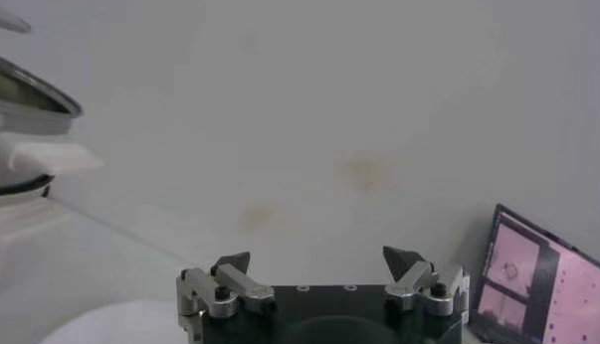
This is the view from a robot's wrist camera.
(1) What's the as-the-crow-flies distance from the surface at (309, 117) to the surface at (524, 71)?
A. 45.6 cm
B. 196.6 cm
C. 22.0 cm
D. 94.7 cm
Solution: A
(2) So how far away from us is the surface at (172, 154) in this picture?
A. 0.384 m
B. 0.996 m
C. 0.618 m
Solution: C
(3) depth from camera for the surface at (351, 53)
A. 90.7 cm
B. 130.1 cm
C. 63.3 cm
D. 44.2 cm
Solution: C
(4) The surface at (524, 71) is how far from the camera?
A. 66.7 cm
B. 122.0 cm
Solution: A
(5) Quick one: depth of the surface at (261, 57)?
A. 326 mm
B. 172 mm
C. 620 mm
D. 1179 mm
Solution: C
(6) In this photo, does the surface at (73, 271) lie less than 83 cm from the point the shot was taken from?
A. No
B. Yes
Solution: B
